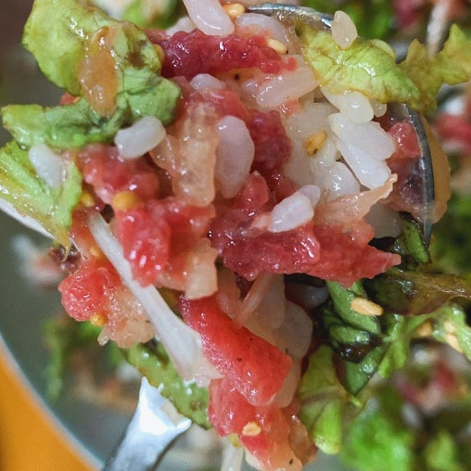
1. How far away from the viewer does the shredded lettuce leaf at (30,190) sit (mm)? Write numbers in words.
One hundred thirty millimetres.
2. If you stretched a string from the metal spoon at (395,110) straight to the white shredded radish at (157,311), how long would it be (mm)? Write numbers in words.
Forty-two millimetres.
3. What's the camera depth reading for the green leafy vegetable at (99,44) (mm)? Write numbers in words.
One hundred twenty-nine millimetres.
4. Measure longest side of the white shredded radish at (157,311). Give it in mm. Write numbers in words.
Twenty-six millimetres.
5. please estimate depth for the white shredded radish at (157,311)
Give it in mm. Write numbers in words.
One hundred thirty millimetres.
